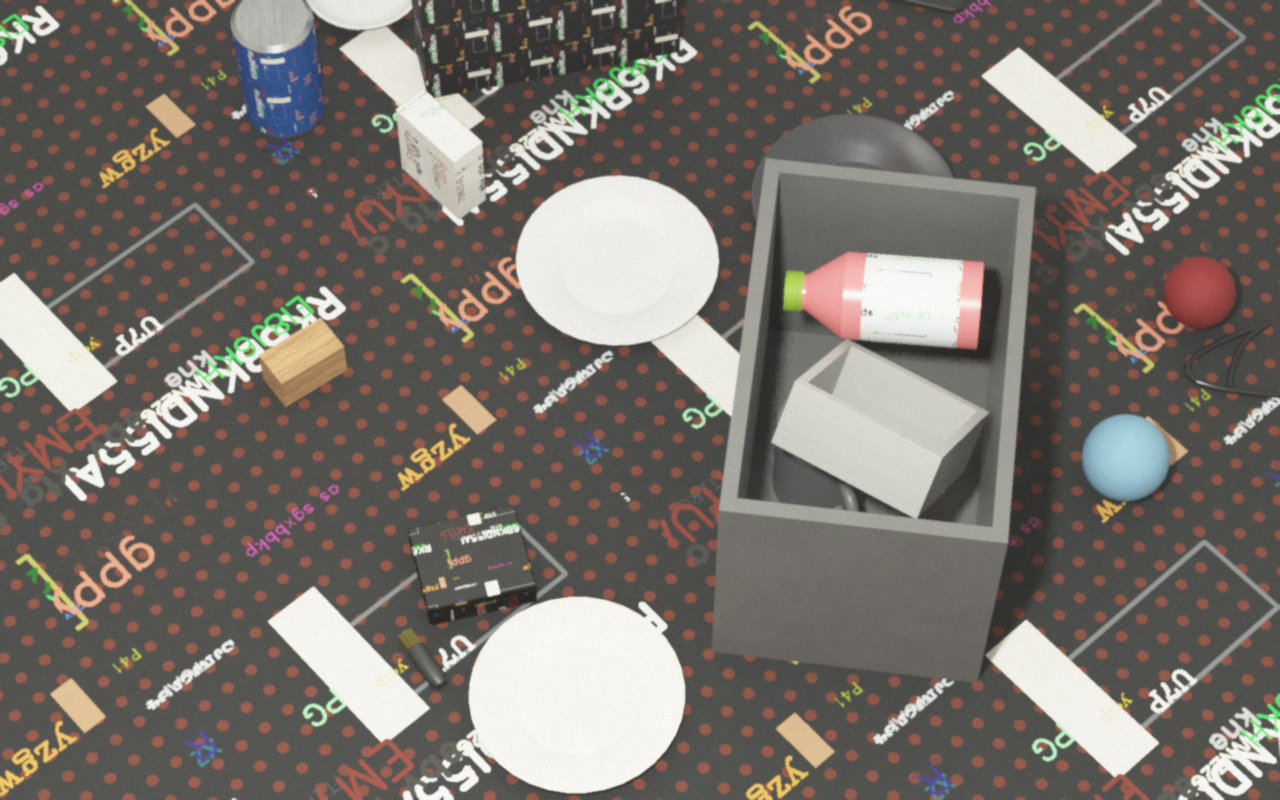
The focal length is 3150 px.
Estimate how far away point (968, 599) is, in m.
2.241
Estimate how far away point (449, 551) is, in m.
2.376
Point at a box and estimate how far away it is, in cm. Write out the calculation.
Location: (472, 565)
Edge pixels: (418, 577), (526, 552)
Apparent span = √((526 - 418)² + (577 - 552)²) = 111 px
Real span ≈ 8.4 cm
Distance = focal length · real span / apparent span = 3150 · 8.4 / 111 = 238.4 cm
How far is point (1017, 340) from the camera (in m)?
2.248
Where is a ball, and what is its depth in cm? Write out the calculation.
Location: (1125, 457)
Edge pixels: (1082, 457), (1169, 457)
Apparent span = 1169 - 1082 = 87 px
Real span ≈ 6.5 cm
Distance = focal length · real span / apparent span = 3150 · 6.5 / 87 = 235.3 cm
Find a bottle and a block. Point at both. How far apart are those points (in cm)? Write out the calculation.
Bottle: pixel (892, 299), depth ≈ 228.3 cm
Block: pixel (303, 362), depth ≈ 245.4 cm
Difference across the image ≈ 44.8 cm
Depth difference = 245.4 - 228.3 = 17.1 cm
Total distance = √(difference across the image² + depth difference²) = √(44.8² + 17.1²) = 48.0 cm
